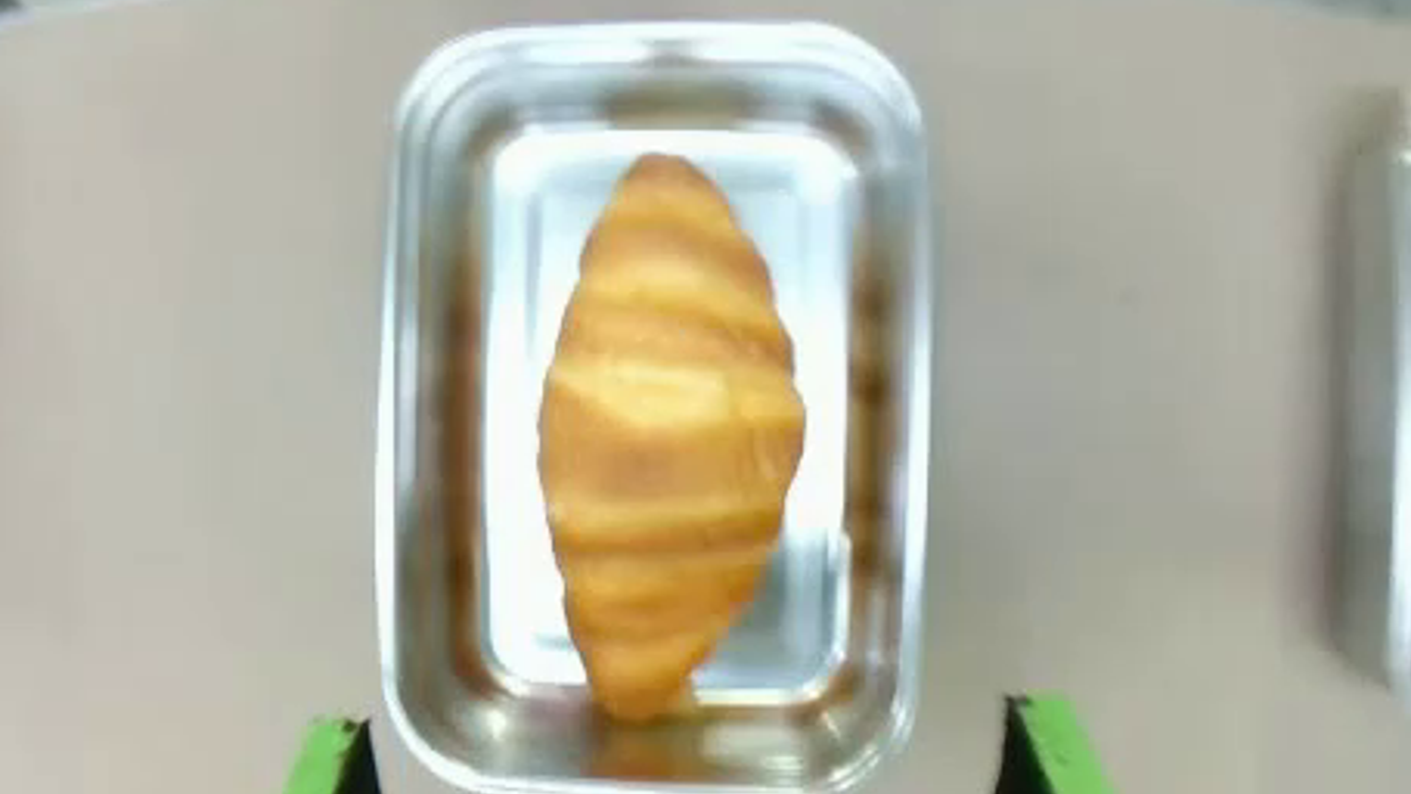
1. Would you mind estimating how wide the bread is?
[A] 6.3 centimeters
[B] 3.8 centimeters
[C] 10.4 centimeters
A
